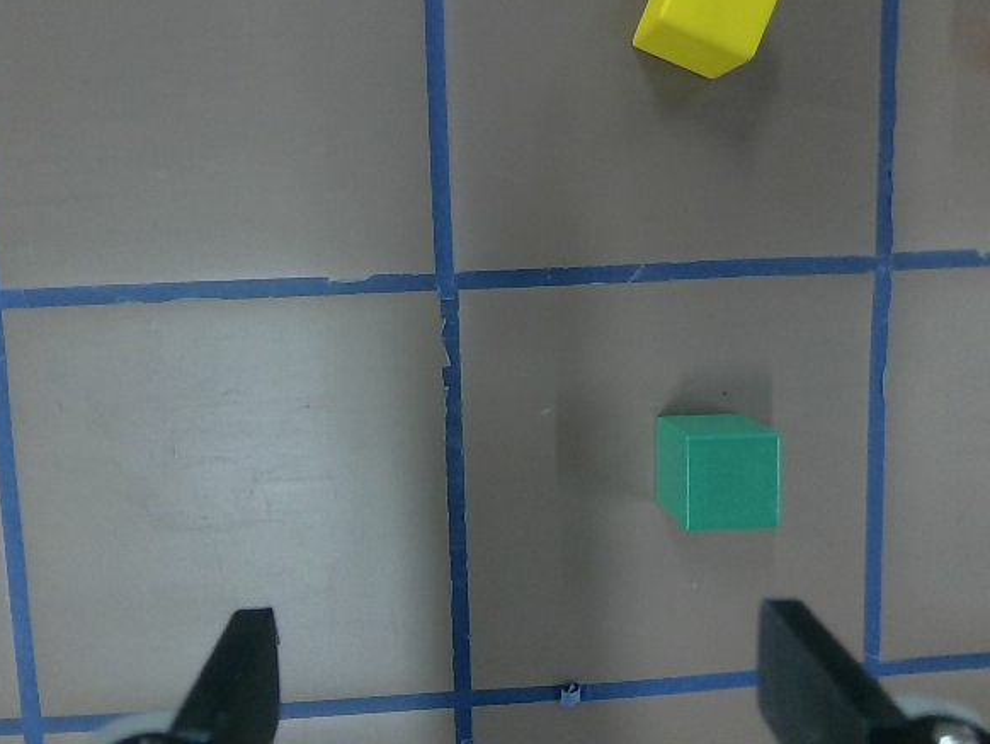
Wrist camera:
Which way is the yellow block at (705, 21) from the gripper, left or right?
Right
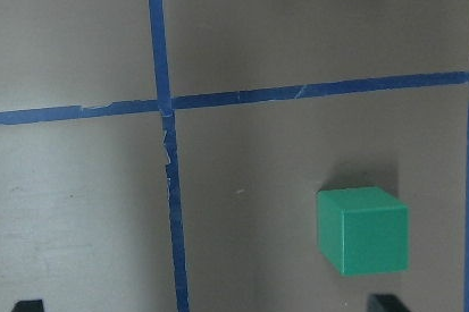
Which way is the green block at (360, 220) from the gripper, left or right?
Right
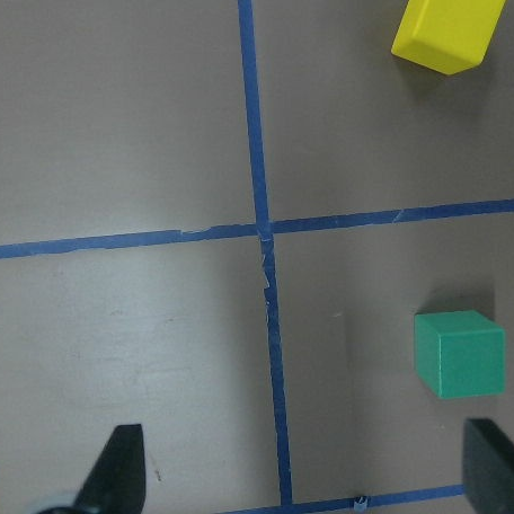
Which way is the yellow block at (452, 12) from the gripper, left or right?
Right
